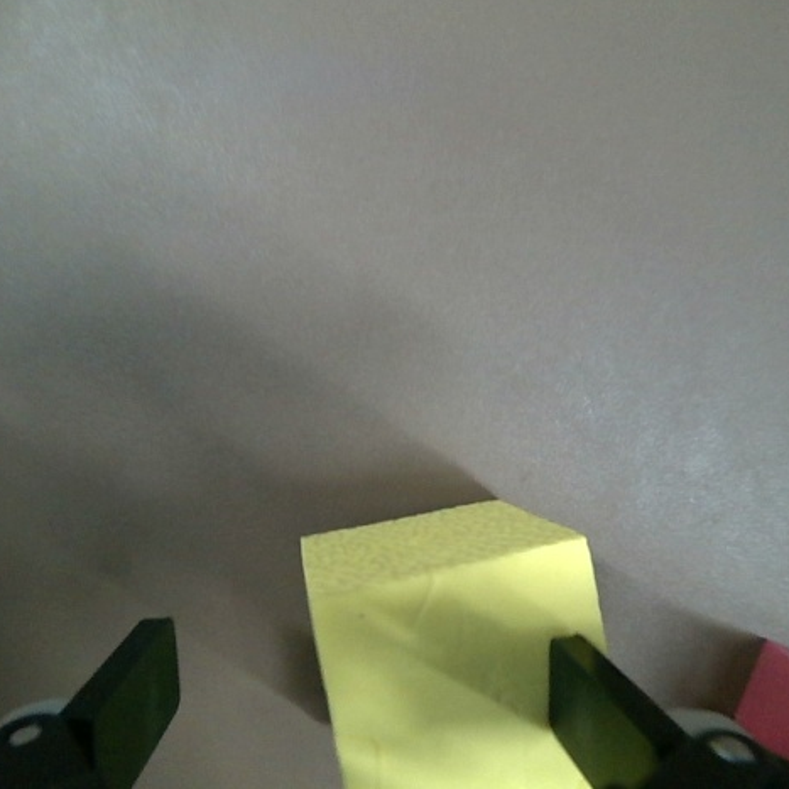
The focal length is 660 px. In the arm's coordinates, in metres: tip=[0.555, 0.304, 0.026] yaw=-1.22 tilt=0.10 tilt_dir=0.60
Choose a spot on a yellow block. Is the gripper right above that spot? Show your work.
Yellow block: pixel (440, 607)
Going straight down, the gripper lands at: (369, 624)
Offset right in the image ~ 0.017 m
Offset up in the image ~ 0.015 m
Image right, in the arm's axes = (cos(yaw), sin(yaw)) = (cos(-1.22), sin(-1.22)) = (0.344, -0.939)
Image up, in the arm's axes = (-sin(yaw), cos(yaw)) = (0.939, 0.344)
Move = offset right * image right + offset up * image up = 0.017 * (0.344, -0.939) + 0.015 * (0.939, 0.344) = (0.020, -0.011) m
Goal = tip + move = (0.555, 0.304) + (0.020, -0.011) = (0.575, 0.293) m
Distance to move = sqrt(0.020**2 + (-0.011)**2) = 0.023 m
Lined up (within 0.02 m)? 0.023 >= 0.02, so no
